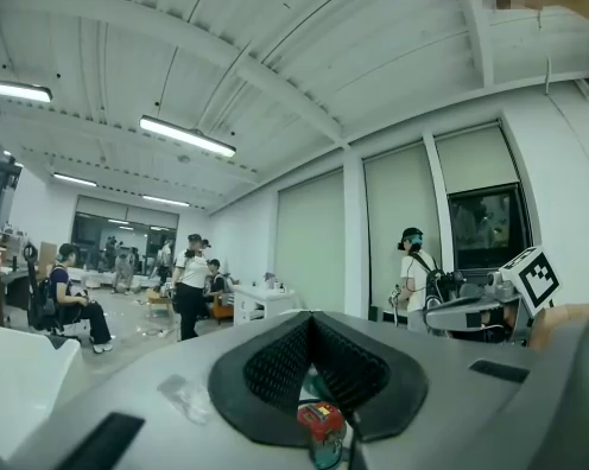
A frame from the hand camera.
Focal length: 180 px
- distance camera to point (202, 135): 5.8ft
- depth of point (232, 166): 9.8ft
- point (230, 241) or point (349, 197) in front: point (349, 197)
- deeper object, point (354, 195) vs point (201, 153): point (201, 153)
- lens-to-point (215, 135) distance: 7.2ft
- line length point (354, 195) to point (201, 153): 8.1ft
